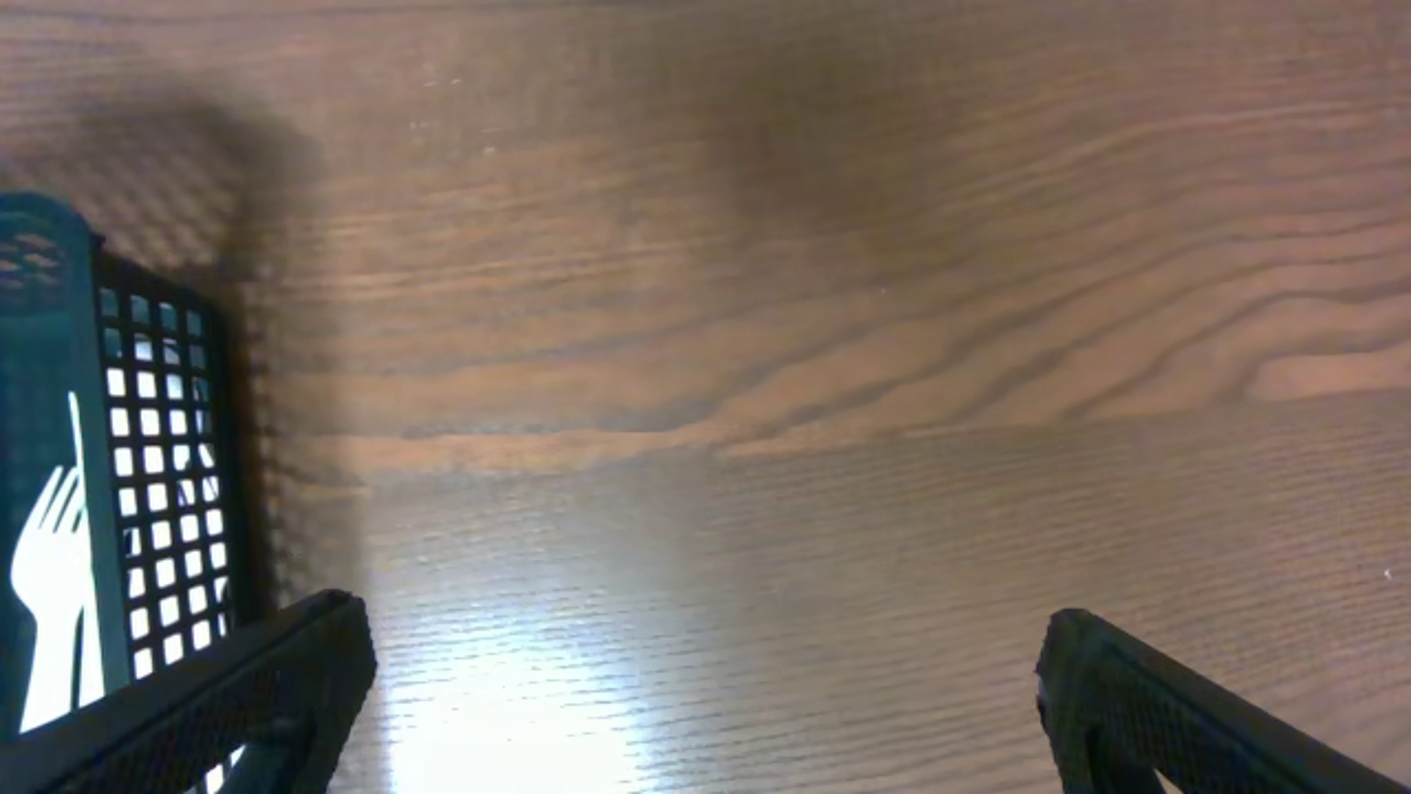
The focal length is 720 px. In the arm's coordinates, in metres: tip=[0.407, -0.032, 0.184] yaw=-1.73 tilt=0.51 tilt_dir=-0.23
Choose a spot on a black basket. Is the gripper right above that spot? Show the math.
Black basket: pixel (111, 334)
Spot straight below the gripper: (682, 518)
Offset right in the picture ~ -0.182 m
Offset up in the picture ~ 0.064 m
Picture right, in the arm's axes = (cos(yaw), sin(yaw)) = (cos(-1.73), sin(-1.73)) = (-0.159, -0.987)
Picture up, in the arm's axes = (-sin(yaw), cos(yaw)) = (0.987, -0.159)
Move = offset right * picture right + offset up * picture up = -0.182 * (-0.159, -0.987) + 0.064 * (0.987, -0.159) = (0.092, 0.169) m
Target = tip + move = (0.407, -0.032) + (0.092, 0.169) = (0.499, 0.137) m
Length of the move = sqrt(0.092**2 + 0.169**2) = 0.192 m
Lined up (within 0.02 m)? 0.192 >= 0.02, so no
